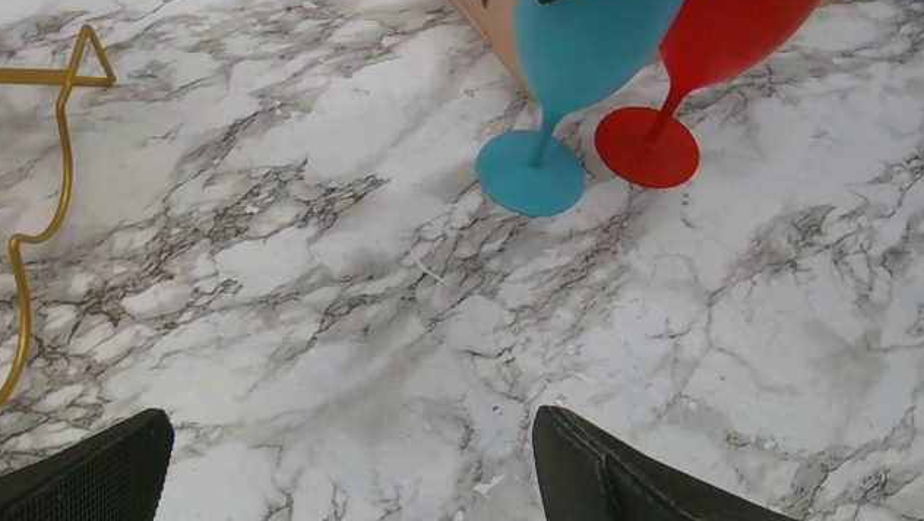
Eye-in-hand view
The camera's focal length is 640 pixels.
Suppose the gripper extends 98 cm forward. Do the fingertips end up beyond the point level with the peach lattice file organiser located at (x=481, y=12)?
yes
Should the robot move its gripper left or right to get away from the peach lattice file organiser located at (x=481, y=12)?
left
